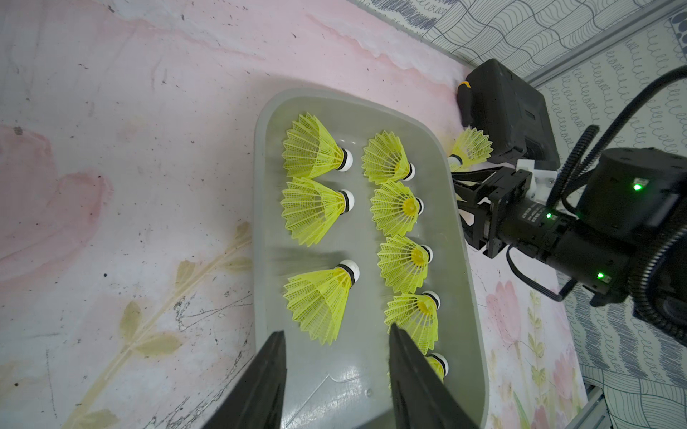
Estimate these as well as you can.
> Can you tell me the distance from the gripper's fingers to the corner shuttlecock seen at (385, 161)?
My estimate: 9.9 in.
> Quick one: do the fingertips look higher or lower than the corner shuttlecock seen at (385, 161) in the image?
The fingertips are lower in the image.
